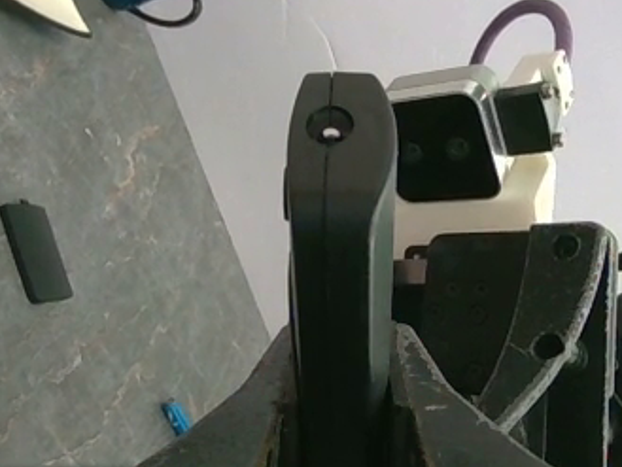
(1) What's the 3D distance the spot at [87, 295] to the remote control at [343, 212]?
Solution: approx. 16.2 in
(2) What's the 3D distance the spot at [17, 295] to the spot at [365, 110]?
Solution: approx. 13.7 in
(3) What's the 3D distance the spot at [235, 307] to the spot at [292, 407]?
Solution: approx. 24.5 in
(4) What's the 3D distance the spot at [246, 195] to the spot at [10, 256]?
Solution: approx. 16.7 in
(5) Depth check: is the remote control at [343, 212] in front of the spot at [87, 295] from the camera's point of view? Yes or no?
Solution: yes
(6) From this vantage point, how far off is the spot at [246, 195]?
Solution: approx. 32.1 in
